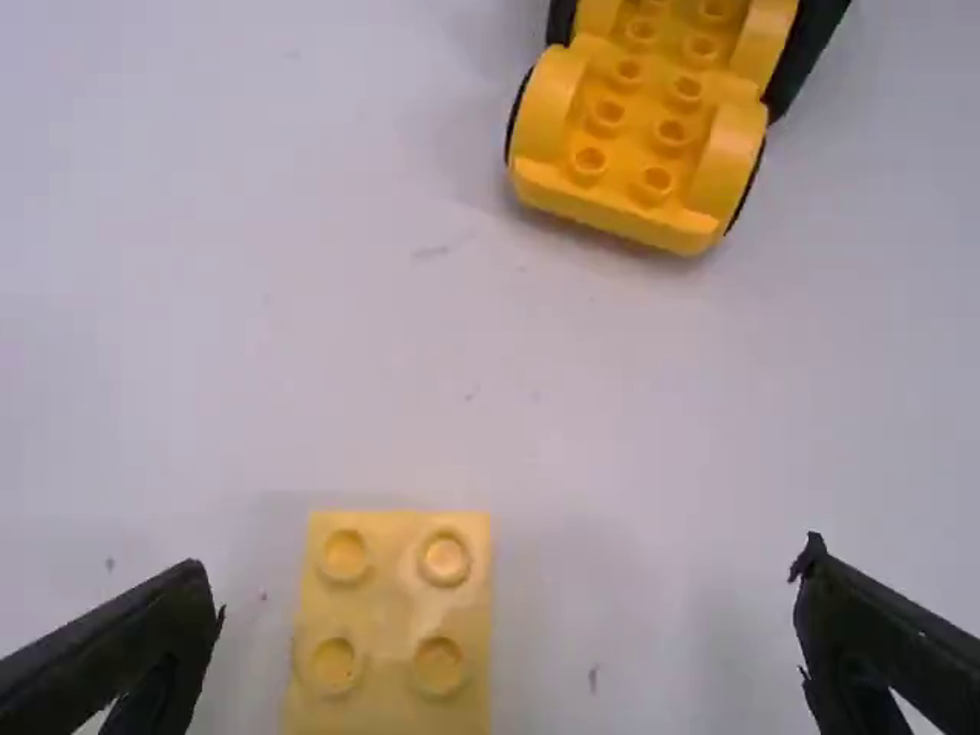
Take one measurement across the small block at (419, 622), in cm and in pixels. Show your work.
Real size ~ 3.1 cm
Endpoints: (294, 622), (490, 622)
Apparent size = 490 - 294 = 196 px
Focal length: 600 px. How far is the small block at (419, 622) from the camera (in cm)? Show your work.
Depth = focal length * real size / apparent size = 600 * 3.1 / 196 = 9.5 cm
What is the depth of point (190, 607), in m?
0.088
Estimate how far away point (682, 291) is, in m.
0.153
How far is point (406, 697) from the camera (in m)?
0.091
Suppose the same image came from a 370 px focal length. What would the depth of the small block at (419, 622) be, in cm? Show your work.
Depth = focal length * real size / apparent size = 370 * 3.1 / 196 = 5.9 cm
